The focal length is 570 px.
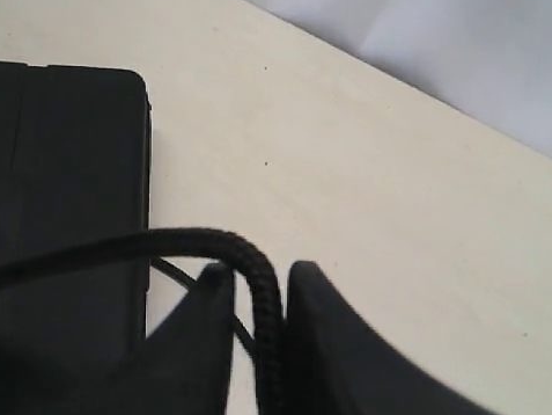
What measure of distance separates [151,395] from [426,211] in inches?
15.91

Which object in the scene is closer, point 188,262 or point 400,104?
point 188,262

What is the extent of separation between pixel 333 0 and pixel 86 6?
20.7cm

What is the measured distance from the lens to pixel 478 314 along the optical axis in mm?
422

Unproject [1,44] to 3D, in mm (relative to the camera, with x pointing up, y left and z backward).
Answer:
(126, 213, -429)

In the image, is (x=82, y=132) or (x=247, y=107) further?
(x=247, y=107)

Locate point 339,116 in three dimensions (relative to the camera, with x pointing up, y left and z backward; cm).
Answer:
(7.5, -5.3, -47.2)

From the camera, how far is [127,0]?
1.557 ft

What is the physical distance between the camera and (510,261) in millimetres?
448

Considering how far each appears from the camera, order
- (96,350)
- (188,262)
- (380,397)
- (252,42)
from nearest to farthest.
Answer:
1. (380,397)
2. (96,350)
3. (188,262)
4. (252,42)

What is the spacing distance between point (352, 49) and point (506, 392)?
29.8 centimetres

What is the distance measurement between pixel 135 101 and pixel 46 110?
0.178 feet

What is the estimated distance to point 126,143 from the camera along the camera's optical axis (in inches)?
13.55

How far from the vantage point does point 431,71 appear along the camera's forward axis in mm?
489

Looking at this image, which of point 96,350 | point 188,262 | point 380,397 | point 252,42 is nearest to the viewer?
point 380,397

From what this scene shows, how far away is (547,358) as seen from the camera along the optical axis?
420 millimetres

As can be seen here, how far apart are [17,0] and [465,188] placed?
1.292 feet

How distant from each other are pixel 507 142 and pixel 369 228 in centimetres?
16.1

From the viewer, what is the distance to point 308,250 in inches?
16.27

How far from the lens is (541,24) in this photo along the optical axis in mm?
403

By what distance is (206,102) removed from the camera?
44.8 cm

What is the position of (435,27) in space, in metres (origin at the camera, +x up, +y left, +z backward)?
(0.140, -0.124, -0.446)

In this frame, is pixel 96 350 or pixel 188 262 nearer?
pixel 96 350
